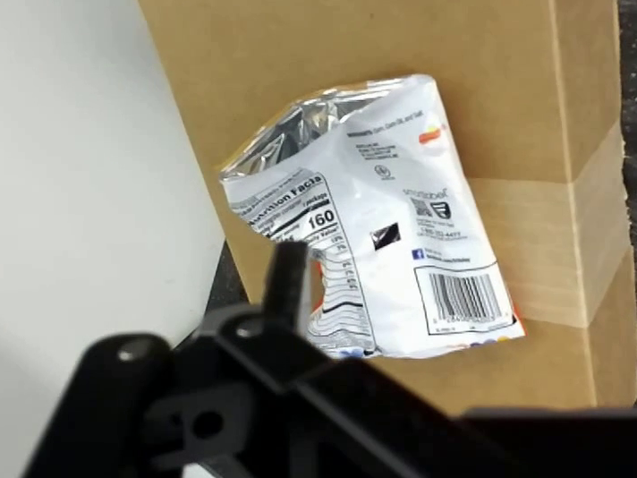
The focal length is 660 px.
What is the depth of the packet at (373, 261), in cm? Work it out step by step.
Real size ≈ 13.6 cm
Edges: (314, 95), (407, 356)
Size in pixels = √((407 − 314)² + (356 − 95)²) = 277 px
Distance from the camera = focal length × real size ÷ size in pixels = 660 × 13.6 ÷ 277 = 32.4 cm
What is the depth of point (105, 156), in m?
0.723
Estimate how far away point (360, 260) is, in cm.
30.3
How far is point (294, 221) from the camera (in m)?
0.307
